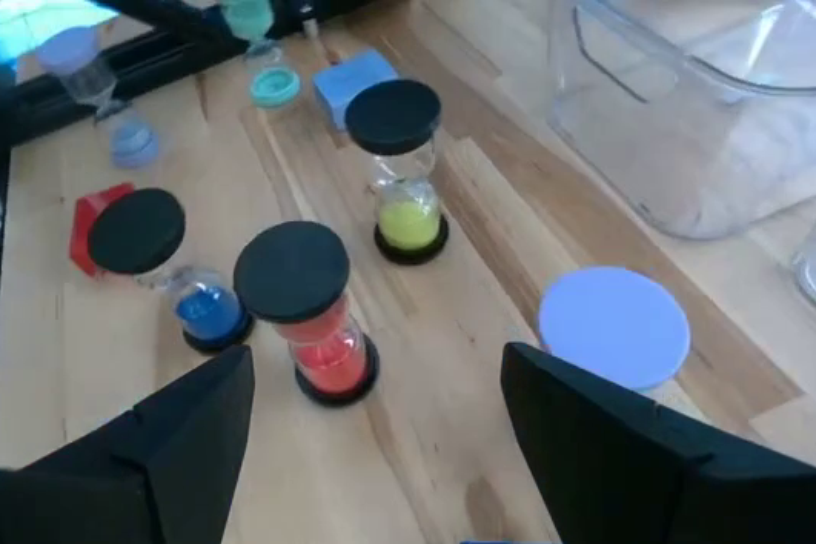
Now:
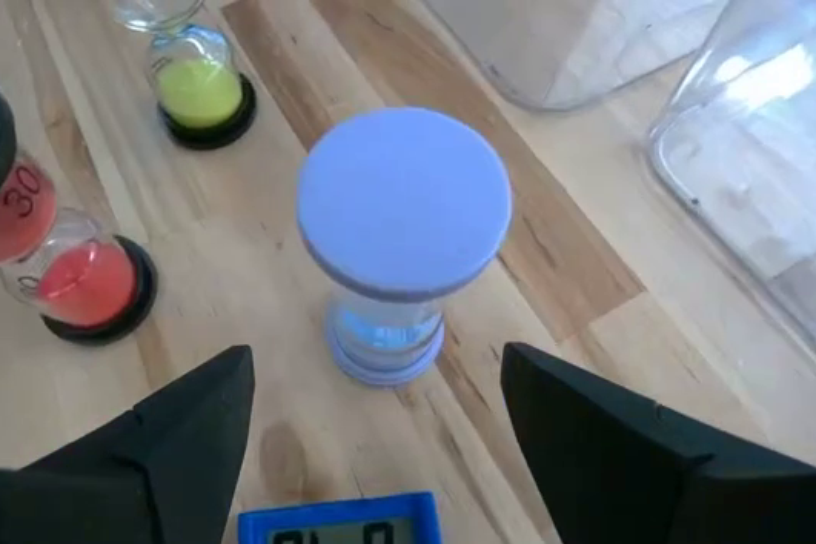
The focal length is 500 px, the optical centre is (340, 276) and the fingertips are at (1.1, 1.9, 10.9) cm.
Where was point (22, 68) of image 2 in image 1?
[271, 202]
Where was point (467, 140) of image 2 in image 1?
[649, 292]
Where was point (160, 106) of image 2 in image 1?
[378, 233]
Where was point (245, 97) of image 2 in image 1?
[442, 229]
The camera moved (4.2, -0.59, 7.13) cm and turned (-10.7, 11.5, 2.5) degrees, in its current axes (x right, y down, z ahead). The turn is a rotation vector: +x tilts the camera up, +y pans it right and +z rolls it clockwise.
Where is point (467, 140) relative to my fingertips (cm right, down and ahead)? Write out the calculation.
Match in image 1: (649, 292)
Lens distortion: too large to triangulate
Estimated depth ≈ 10.6 cm
Right of the camera = (x - centre x) × depth / focal length = (467 - 340) × 10.6 / 500 = 2.7 cm
Down from the camera = (y - centre y) × depth / focal length = (140 - 276) × 10.6 / 500 = -2.9 cm
From the fingertips = (right, down, depth) - fingertips = (2.7, -2.9, 10.6) - (1.1, 1.9, 10.9) = (1.6, -4.8, -0.3) cm
Between the fingers? no
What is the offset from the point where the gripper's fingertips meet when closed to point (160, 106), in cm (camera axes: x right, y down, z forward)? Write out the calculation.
Match in image 1: (378, 233)
Lens distortion: small
Corrected for the turn = (378, 233) rotated by (10.7, -11.5, -2.5) degrees = (272, 136)
Shift in x = 272 - 160 = 112 px
Pixels from centre = 272 - 340 = -68 px
Depth = (focal length × move right - pixels from centre × move ahead) / shift = (500 × 4.2 - (-68) × 7.13) / 112 = (2100 - (-484.84)) / 112 = 2584.84 / 112 = 23.1 cm
Right of the camera = (x - centre x) × depth / focal length = (160 - 340) × 23.1 / 500 = -8.3 cm
Down from the camera = (y - centre y) × depth / focal length = (106 - 276) × 23.1 / 500 = -7.9 cm
From the fingertips = (right, down, depth) - fingertips = (-8.3, -7.9, 23.1) - (1.1, 1.9, 10.9) = (-9.4, -9.8, 12.2) cm
Between the fingers? no
